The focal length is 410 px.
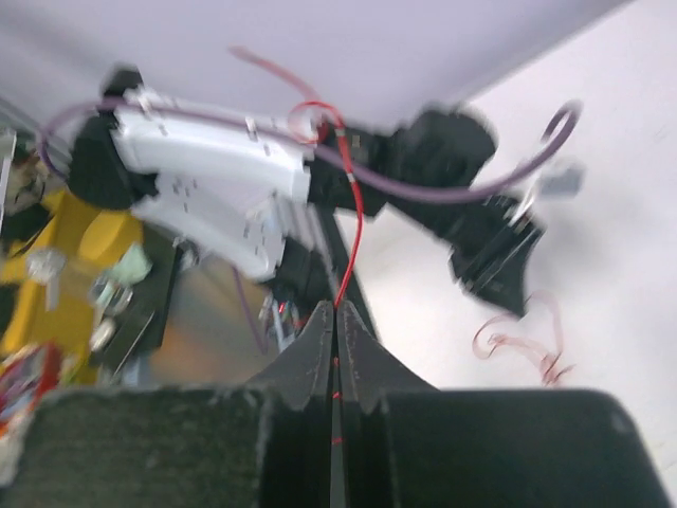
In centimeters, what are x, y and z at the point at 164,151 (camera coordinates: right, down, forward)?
(-16.2, -10.0, 38.0)

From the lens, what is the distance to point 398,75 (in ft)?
2.532

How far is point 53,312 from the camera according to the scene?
218.1 cm

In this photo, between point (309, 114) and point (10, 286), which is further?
point (10, 286)

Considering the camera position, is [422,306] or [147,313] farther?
[147,313]

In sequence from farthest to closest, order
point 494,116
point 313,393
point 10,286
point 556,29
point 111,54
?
point 10,286, point 556,29, point 494,116, point 111,54, point 313,393

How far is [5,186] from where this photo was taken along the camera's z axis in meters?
0.612

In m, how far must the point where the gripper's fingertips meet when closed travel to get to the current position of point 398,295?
0.494

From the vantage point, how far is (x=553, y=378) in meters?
0.478

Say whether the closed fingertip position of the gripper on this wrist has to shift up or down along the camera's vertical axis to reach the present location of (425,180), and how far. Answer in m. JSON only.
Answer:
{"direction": "up", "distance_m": 0.088}

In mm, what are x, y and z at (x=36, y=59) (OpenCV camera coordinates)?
(-452, -298, 610)

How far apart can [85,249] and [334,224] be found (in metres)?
1.884

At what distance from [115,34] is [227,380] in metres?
0.571

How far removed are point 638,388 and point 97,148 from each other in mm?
591

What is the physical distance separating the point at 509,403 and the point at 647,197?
0.634 m

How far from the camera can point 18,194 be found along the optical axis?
28.46 inches

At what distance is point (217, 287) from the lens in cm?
84.5

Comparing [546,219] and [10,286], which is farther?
[10,286]

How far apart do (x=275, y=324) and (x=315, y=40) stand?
48.8cm

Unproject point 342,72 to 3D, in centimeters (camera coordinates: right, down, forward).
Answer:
(0.4, -33.8, 74.2)

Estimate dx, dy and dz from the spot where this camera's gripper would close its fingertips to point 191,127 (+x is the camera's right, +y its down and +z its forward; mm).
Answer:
(-132, -137, 222)

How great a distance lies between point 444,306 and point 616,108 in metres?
0.396

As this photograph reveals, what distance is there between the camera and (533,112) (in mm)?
683

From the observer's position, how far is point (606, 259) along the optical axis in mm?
515

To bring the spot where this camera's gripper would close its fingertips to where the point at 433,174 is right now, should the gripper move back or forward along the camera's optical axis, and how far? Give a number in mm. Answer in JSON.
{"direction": "forward", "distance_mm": 212}

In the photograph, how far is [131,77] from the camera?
0.377 metres

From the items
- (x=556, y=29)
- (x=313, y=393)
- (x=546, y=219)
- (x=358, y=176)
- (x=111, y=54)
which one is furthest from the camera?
(x=556, y=29)
